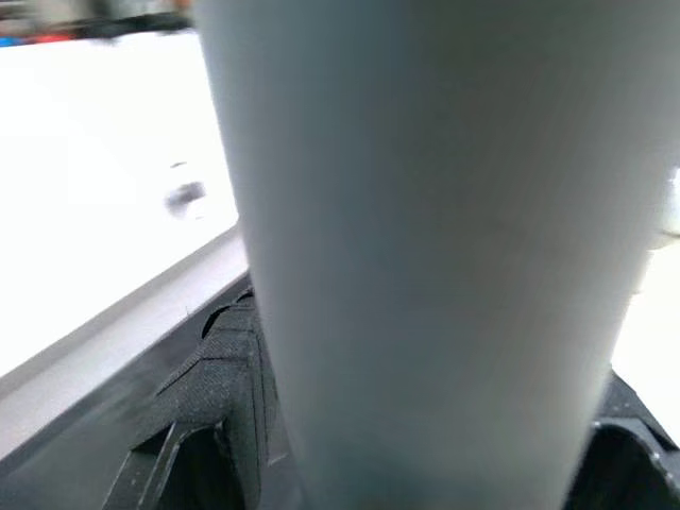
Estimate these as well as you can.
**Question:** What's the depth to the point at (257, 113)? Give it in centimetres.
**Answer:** 4.2 cm.

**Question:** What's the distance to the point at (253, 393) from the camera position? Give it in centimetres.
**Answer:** 7.0 cm.

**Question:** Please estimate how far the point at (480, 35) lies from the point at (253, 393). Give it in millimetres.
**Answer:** 60 mm.

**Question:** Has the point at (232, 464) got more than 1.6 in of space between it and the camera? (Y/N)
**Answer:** Y.

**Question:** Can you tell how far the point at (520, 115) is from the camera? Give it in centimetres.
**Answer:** 3.7 cm.

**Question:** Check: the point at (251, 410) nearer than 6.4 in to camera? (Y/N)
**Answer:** Y.

